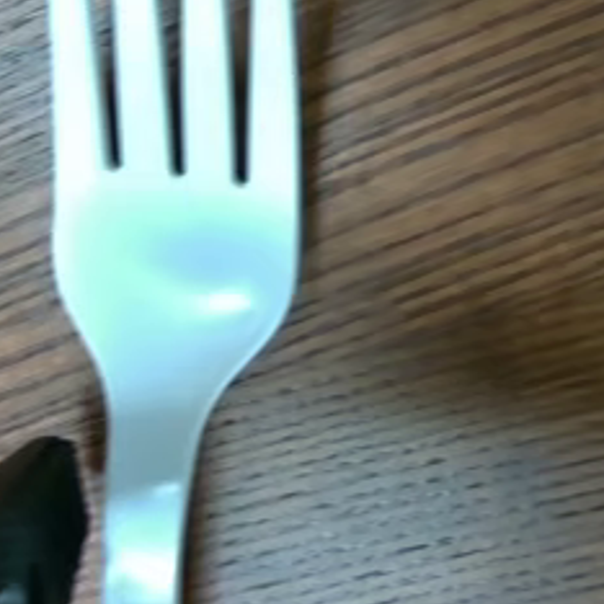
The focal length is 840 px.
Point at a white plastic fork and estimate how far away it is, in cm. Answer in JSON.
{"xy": [176, 241], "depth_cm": 9.3}
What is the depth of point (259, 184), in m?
0.091
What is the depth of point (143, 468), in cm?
10.1
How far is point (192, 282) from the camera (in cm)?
9.4
